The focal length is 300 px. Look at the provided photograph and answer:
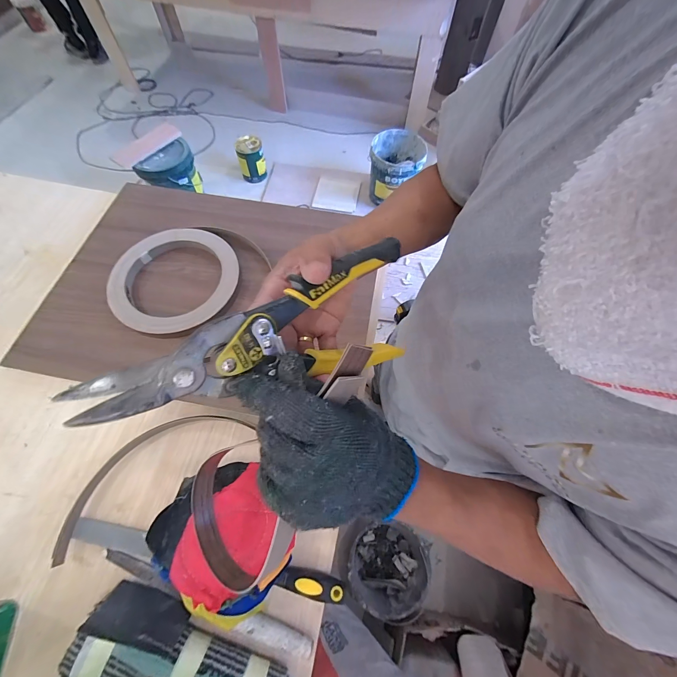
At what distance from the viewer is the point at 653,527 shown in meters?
0.165

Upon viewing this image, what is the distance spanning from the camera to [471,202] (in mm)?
262

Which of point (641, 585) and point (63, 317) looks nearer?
point (641, 585)

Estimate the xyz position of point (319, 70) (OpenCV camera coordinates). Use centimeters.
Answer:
(-14.2, -198.8, 222.2)

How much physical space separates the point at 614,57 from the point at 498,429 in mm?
242

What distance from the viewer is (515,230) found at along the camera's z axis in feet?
0.717

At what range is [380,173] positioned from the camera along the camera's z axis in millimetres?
1576

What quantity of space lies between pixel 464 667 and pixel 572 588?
836 mm

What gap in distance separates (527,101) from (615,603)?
1.195 ft

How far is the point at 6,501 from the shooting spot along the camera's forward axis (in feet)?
1.472

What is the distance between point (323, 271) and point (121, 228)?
2.167ft

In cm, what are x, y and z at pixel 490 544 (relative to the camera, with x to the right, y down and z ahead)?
(13.0, 17.6, 25.6)

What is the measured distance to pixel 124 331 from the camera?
1.772 feet

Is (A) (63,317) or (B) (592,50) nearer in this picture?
(B) (592,50)

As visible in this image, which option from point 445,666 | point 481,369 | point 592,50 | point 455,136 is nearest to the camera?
point 592,50

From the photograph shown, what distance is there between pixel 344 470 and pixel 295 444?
33 millimetres

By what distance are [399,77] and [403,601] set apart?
300.1 cm

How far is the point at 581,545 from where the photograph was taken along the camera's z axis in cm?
22.8

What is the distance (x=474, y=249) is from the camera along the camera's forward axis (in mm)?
259

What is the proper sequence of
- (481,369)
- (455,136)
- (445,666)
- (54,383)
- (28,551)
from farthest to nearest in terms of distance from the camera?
(445,666) → (54,383) → (28,551) → (455,136) → (481,369)

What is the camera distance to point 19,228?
0.656 metres

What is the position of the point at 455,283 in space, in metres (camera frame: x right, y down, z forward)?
(0.115, -0.055, 0.295)

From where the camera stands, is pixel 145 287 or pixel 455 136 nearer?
pixel 455 136
